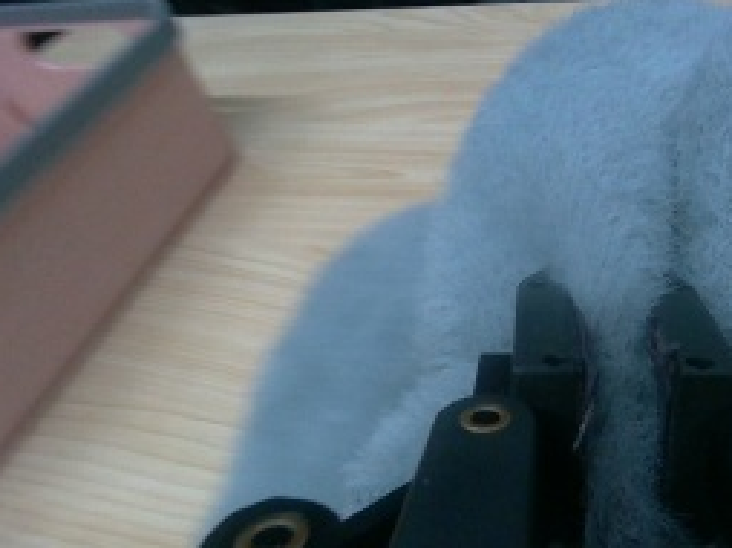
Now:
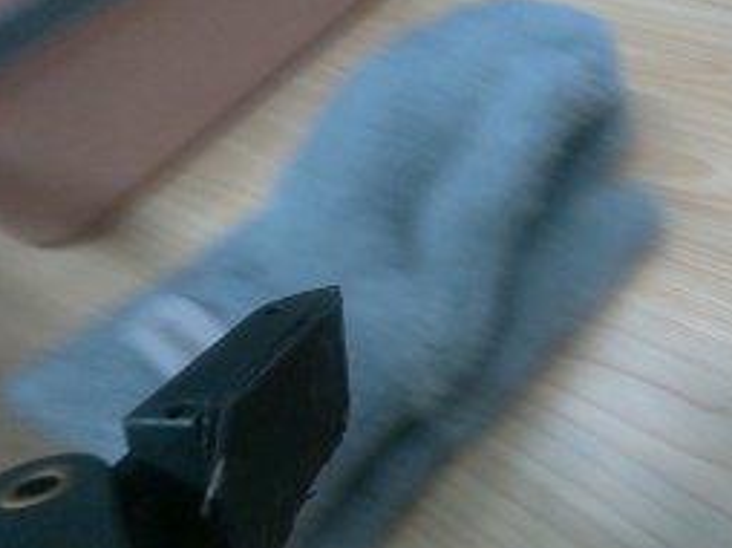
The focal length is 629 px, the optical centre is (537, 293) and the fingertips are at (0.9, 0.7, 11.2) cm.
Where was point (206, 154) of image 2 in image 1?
[80, 376]
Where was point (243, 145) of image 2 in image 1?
[121, 356]
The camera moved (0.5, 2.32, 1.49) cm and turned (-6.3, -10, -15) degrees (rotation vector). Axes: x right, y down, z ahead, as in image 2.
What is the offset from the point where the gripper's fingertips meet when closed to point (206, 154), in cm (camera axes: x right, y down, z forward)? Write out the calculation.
Match in image 1: (80, 376)
Lens distortion: small
Without the rotation = (80, 376) rotated by (6.3, 10, 15) degrees = (232, 207)
Parallax in y = 207 − 154 = 53 px
Pixels from centre = 207 − 293 = -86 px
Depth = (focal length × move down − pixels from centre × move ahead) / parallax = (629 × 2.32 − (-86) × 1.49) / 53 = (1459.28 − (-128.14)) / 53 = 1587.42 / 53 = 30.0 cm
Right of the camera ≈ -16.0 cm
Down from the camera ≈ -6.7 cm
Offset = (right, down, depth) − fingertips = (-16.0, -6.7, 30.0) − (0.9, 0.7, 11.2) = (-16.9, -7.4, 18.8) cm
Would the fingertips close on that exact spot? no
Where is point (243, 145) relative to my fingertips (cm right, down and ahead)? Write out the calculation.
Match in image 1: (121, 356)
Lens distortion: small
Without the rotation = (121, 356) rotated by (6.3, 10, 15) degrees = (268, 198)
Parallax in y = 198 − 145 = 53 px
Pixels from centre = 198 − 293 = -95 px
Depth = (focal length × move down − pixels from centre × move ahead) / parallax = (629 × 2.32 − (-95) × 1.49) / 53 = (1459.28 − (-141.55)) / 53 = 1600.83 / 53 = 30.2 cm
Right of the camera = (x − centre x) × depth / focal length = (243 − 537) × 30.2 / 629 = -14.1 cm
Down from the camera = (y − centre y) × depth / focal length = (145 − 293) × 30.2 / 629 = -7.1 cm
Offset = (right, down, depth) − fingertips = (-14.1, -7.1, 30.2) − (0.9, 0.7, 11.2) = (-15.0, -7.8, 19.0) cm
Would the fingertips close on that exact spot? no
